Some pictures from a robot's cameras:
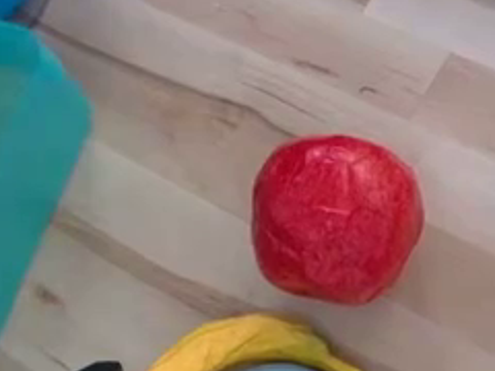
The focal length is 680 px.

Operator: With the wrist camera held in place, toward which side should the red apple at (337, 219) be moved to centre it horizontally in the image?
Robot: left
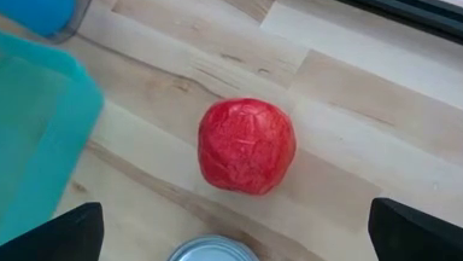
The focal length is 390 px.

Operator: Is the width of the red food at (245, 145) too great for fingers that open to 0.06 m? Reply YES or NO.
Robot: YES
